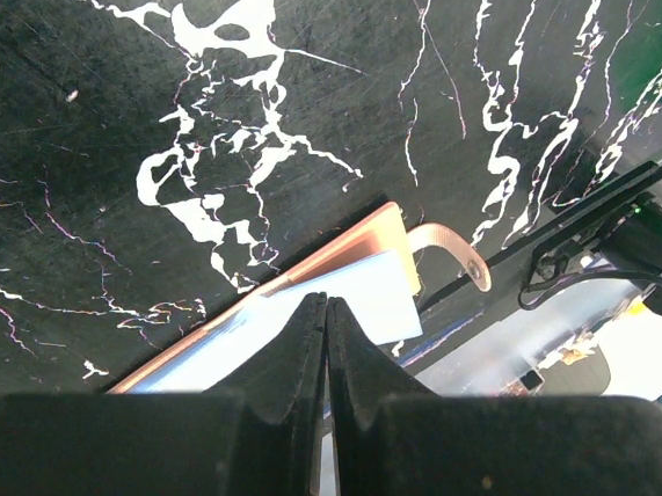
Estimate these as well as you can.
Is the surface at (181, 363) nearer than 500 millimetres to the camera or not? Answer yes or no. Yes.
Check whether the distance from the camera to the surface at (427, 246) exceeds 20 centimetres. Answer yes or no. Yes.
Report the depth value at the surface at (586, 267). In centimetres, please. 46.7 centimetres.
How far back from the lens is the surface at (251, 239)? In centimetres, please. 19.7 centimetres.
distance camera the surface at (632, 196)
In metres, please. 0.413 metres.
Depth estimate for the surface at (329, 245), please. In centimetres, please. 22.2 centimetres.
